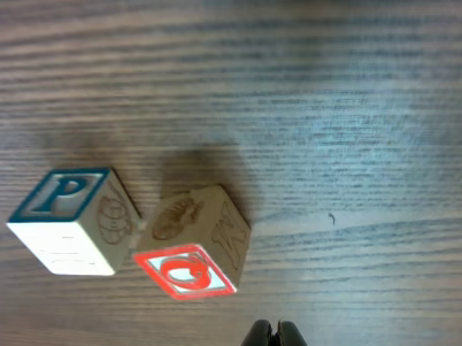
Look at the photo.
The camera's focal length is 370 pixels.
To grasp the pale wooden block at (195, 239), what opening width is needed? It measures about 44 mm.
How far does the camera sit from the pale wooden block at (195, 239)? Its depth is about 125 mm.
